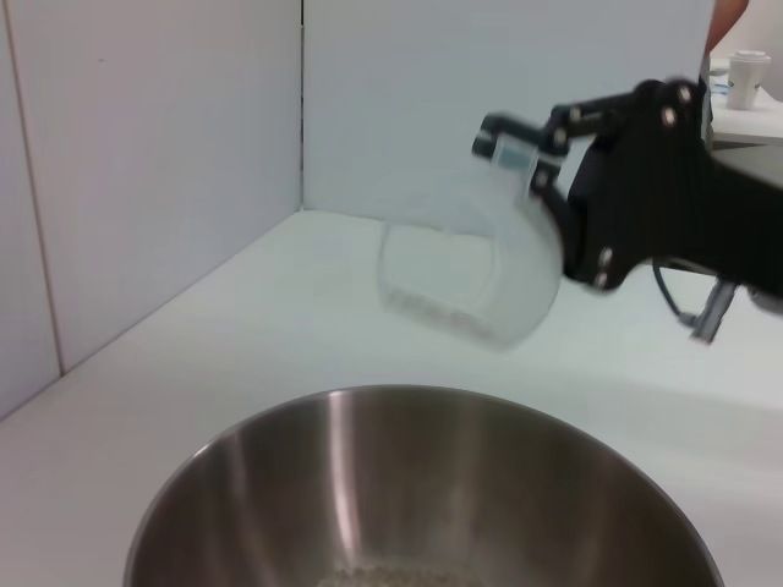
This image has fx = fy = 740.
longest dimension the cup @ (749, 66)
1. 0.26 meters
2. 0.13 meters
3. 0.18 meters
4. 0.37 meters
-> 2
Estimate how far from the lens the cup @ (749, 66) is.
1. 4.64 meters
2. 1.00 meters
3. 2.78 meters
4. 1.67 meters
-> 4
